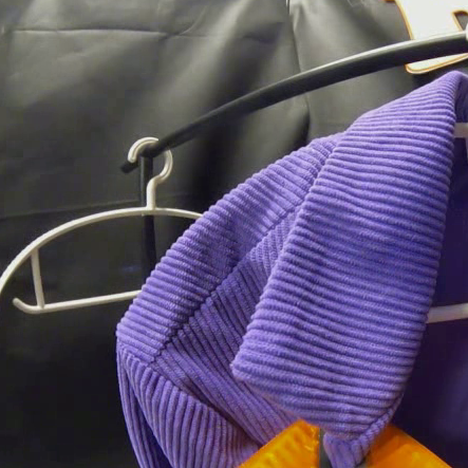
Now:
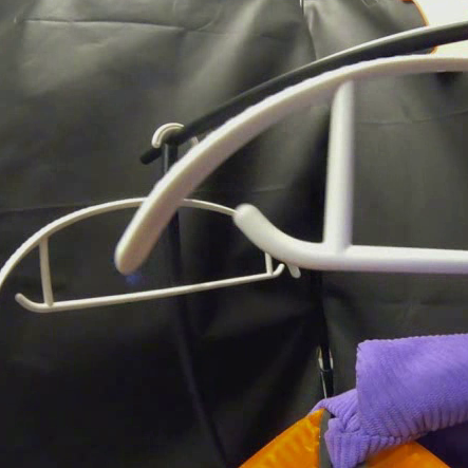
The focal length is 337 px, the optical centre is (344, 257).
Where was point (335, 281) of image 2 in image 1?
hidden
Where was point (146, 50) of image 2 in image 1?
[129, 56]
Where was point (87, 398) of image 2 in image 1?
[79, 386]
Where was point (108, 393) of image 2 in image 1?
[98, 381]
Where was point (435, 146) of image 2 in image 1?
hidden
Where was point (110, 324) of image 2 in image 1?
[99, 319]
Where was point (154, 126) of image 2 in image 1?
[131, 139]
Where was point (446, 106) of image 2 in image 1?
hidden
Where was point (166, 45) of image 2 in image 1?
[149, 51]
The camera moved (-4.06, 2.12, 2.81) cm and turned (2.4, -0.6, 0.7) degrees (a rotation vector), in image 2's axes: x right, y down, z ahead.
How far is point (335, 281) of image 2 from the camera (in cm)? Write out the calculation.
In image 1: hidden, so can't triangulate
Depth by eye: about 63.8 cm
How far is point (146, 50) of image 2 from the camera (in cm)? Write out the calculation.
In image 1: (129, 56)
Lens distortion: too large to triangulate
Depth by eye: about 37.9 cm
